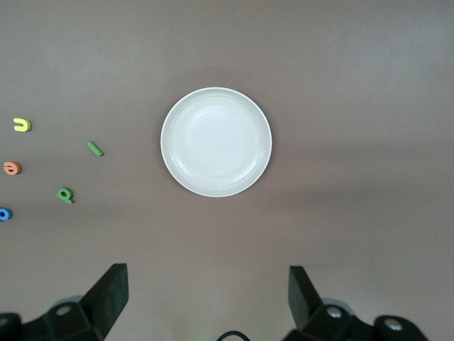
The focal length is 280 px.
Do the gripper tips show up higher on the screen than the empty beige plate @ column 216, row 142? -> no
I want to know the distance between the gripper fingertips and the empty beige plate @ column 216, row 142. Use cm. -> approx. 36.6 cm
